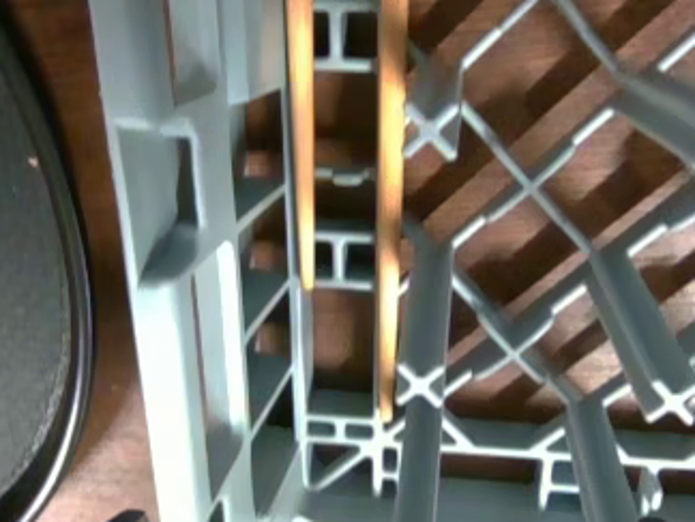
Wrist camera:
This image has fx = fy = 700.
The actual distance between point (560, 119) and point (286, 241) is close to 9.7 cm.
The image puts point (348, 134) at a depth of 22.2 cm.
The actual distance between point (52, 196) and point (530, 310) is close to 16.8 cm.
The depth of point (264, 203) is 20.1 cm.
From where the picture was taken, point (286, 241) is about 23.9 cm away.
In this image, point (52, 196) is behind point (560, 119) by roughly 3.3 cm.
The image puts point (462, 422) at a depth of 25.2 cm.
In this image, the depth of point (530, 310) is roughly 22.7 cm.
